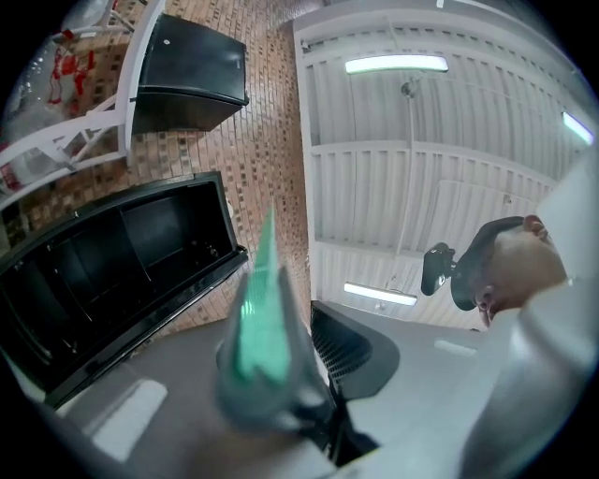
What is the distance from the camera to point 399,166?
5.100 ft

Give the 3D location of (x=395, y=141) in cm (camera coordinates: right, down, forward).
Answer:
(114.0, -113.9, 133.8)

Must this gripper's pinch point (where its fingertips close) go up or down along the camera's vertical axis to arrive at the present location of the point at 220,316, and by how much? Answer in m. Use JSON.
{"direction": "down", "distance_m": 0.604}

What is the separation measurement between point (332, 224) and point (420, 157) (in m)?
1.638

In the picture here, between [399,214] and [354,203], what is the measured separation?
2.254 feet

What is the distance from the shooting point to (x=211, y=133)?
69.8 cm

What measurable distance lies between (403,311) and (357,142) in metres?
3.165

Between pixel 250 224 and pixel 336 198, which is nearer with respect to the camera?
pixel 250 224

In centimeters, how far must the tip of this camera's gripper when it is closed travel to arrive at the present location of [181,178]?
52.6

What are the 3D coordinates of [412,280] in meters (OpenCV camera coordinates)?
(1.923, 0.781, 2.022)

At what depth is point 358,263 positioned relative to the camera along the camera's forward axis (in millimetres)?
2420

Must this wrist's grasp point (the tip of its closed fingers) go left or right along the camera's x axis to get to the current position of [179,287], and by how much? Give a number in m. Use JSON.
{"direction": "left", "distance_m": 0.424}

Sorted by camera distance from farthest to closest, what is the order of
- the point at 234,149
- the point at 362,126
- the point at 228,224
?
1. the point at 362,126
2. the point at 234,149
3. the point at 228,224

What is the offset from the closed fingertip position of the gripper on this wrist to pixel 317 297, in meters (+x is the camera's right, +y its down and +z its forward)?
(0.394, 1.469, 3.184)

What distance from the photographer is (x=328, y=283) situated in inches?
116.74

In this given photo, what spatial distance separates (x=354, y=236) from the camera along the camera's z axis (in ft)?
7.470

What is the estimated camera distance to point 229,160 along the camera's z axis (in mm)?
863

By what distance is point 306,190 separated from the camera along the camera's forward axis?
6.205 ft

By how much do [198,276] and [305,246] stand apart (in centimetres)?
175.5

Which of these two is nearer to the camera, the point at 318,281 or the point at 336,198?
the point at 336,198

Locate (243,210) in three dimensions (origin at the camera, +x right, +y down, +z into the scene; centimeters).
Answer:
(-45.5, -19.3, 106.0)

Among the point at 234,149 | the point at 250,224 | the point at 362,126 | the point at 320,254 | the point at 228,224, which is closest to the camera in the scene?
the point at 228,224

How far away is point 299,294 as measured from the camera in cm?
222.6

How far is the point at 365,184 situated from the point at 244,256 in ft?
6.326

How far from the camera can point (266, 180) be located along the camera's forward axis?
1.216 m

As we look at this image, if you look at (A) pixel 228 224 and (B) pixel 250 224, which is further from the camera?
(B) pixel 250 224

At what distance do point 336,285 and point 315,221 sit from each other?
1.475 metres
